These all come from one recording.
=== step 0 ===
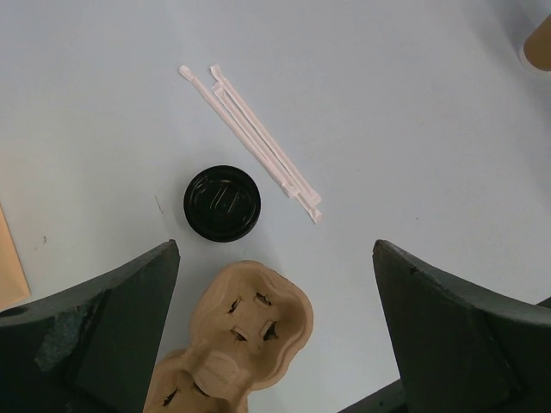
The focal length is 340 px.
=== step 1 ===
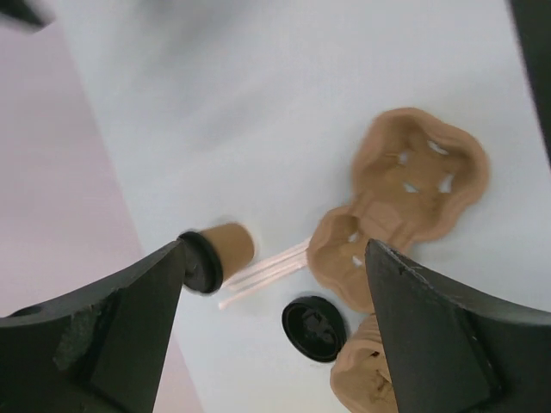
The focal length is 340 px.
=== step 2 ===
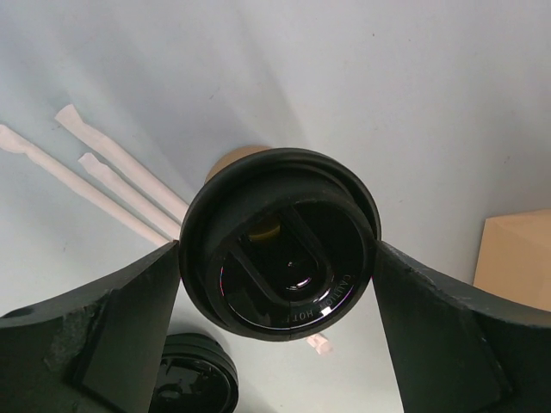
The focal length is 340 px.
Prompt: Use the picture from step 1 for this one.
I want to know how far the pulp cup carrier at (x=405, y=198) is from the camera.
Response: roughly 0.315 metres

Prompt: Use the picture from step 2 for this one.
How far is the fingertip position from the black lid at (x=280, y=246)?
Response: roughly 0.012 metres

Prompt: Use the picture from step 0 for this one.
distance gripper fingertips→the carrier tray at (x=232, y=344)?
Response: roughly 0.218 metres

